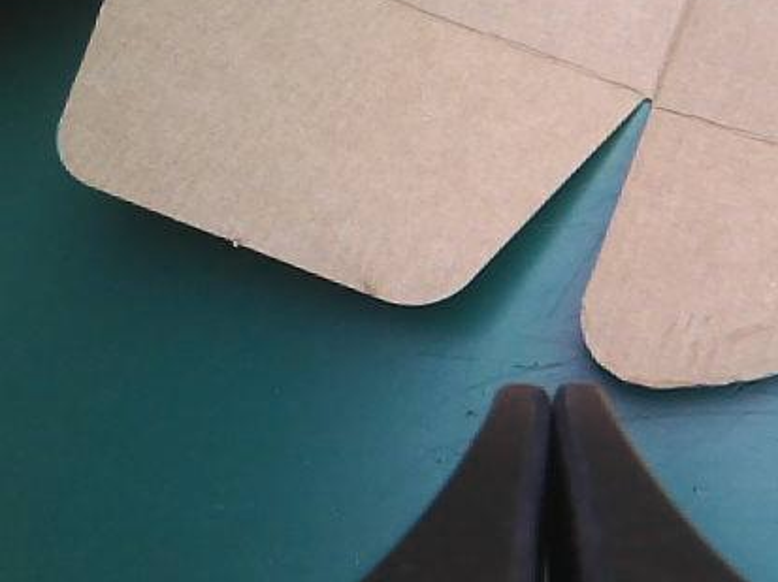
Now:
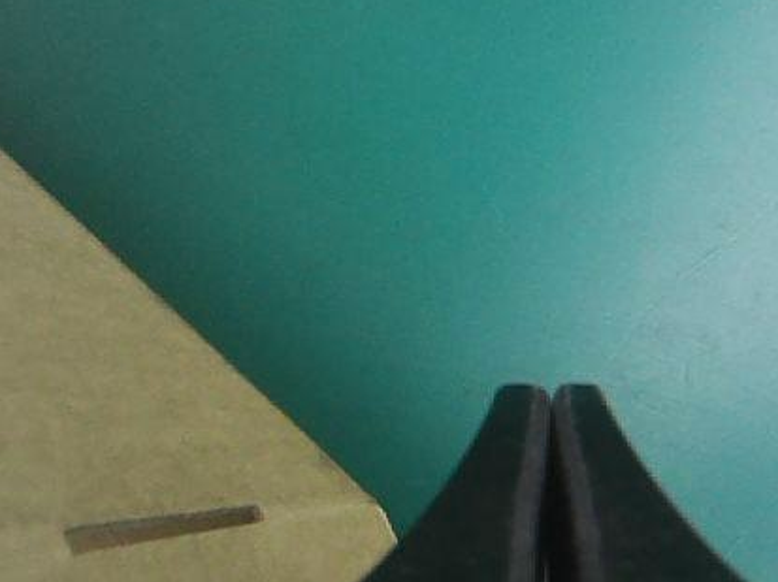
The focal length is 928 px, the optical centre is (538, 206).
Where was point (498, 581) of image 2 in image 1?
on the gripper
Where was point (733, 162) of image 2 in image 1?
out of view
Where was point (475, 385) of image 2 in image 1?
out of view
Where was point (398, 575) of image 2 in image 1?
on the gripper
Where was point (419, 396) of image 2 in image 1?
out of view
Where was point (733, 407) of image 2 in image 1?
out of view
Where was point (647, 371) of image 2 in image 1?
out of view
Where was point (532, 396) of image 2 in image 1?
on the gripper
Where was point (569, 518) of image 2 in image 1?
on the gripper
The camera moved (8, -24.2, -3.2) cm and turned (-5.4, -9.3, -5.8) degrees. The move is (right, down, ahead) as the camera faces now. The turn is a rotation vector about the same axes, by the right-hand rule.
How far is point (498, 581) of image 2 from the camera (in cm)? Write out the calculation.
In image 1: it moves with the camera, so can't triangulate
Depth by eye ~ 7.5 cm
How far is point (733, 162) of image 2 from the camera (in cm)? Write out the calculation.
In image 1: out of view, so can't triangulate
Depth by eye ~ 33.8 cm
